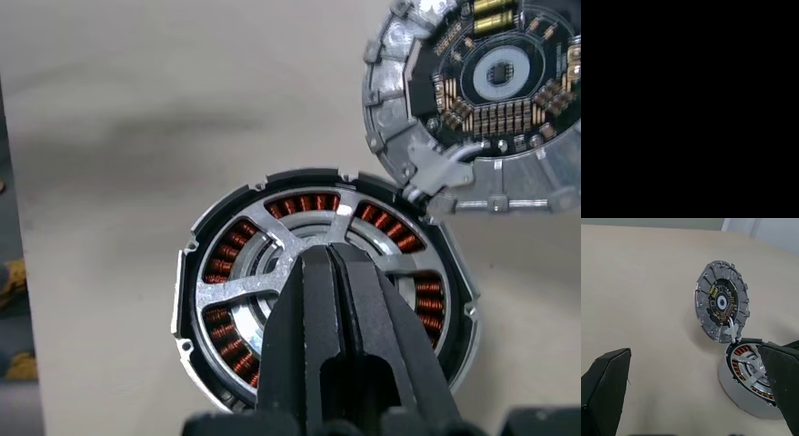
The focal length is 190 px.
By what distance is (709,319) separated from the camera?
0.194 meters

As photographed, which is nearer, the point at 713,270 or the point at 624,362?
the point at 624,362

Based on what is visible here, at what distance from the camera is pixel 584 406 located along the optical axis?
0.182 ft

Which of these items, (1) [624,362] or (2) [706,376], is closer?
(1) [624,362]

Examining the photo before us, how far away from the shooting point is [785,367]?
8.5cm

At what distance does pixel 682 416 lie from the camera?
0.527ft

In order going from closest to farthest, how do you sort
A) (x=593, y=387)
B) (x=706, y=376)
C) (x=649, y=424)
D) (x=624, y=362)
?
(x=593, y=387)
(x=624, y=362)
(x=649, y=424)
(x=706, y=376)

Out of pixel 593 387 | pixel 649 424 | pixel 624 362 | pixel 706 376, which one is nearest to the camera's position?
pixel 593 387

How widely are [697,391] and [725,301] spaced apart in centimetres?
10.0

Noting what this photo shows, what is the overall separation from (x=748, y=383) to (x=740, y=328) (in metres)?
0.067

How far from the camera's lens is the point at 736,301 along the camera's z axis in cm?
22.2

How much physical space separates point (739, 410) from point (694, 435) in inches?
2.10

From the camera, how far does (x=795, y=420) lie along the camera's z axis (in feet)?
0.250

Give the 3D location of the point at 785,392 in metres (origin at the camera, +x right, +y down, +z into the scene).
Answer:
(0.040, 0.027, 0.083)

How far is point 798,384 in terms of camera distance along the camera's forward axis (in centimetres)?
7.6

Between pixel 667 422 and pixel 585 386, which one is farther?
pixel 667 422

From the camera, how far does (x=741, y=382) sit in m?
0.172

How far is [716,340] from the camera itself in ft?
0.646

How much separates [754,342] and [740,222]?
37.37 inches

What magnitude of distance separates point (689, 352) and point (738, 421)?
0.277ft

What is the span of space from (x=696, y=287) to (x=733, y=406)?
0.385 ft

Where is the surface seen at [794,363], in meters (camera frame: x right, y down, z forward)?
(0.041, 0.014, 0.079)

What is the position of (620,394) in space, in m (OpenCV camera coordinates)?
(-0.031, 0.030, 0.084)
